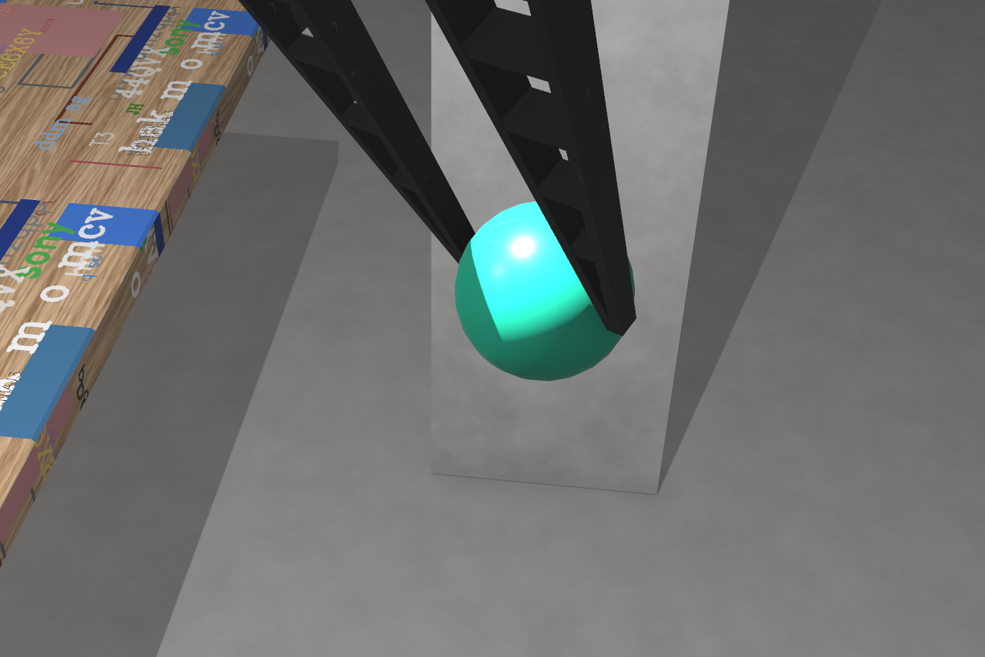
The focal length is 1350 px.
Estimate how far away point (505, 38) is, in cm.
21.9
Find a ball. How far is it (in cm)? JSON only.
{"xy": [528, 300], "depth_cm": 28.1}
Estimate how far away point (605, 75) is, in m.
1.19
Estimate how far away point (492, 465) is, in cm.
149.5
